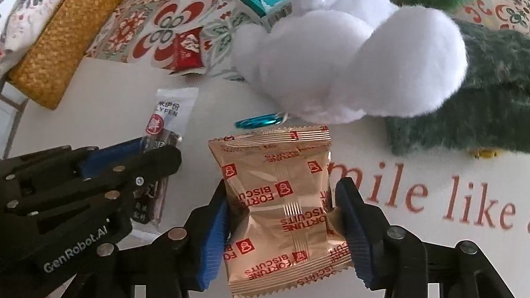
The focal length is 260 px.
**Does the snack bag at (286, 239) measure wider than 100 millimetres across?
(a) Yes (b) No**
b

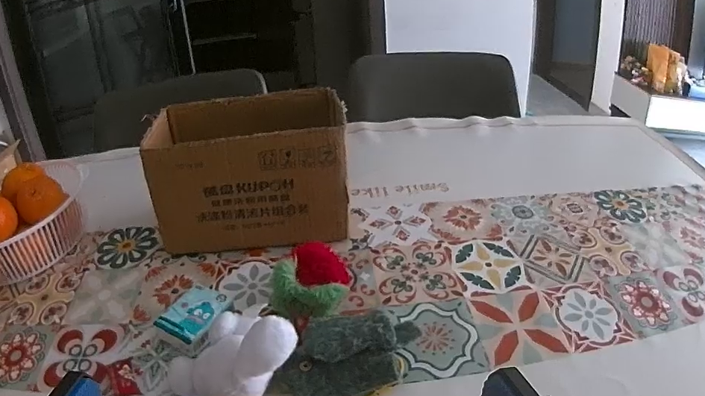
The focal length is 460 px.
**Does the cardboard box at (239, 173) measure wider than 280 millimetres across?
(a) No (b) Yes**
a

